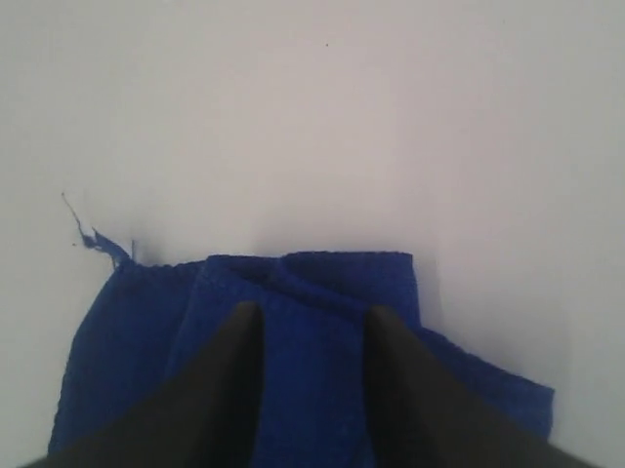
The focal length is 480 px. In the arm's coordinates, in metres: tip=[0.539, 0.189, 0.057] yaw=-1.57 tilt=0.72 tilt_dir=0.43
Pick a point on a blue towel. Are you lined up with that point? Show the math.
Blue towel: at (152, 316)
Going straight down, the gripper lands at: (332, 343)
Gap right in the picture ≈ -0.066 m
Gap up in the picture ≈ 0.009 m
Picture right, in the arm's axes = (cos(yaw), sin(yaw)) = (cos(-1.57), sin(-1.57)) = (0.001, -1.000)
Picture up, in the arm's axes = (-sin(yaw), cos(yaw)) = (1.000, 0.001)
Move = gap right * picture right + gap up * picture up = -0.066 * (0.001, -1.000) + 0.009 * (1.000, 0.001) = (0.009, 0.066) m
Target = tip + move = (0.539, 0.189) + (0.009, 0.066) = (0.548, 0.255) m
Length of the move = sqrt(0.009^2 + 0.066^2) = 0.067 m
Lined up (within 0.02 m)? 0.067 >= 0.02, so no
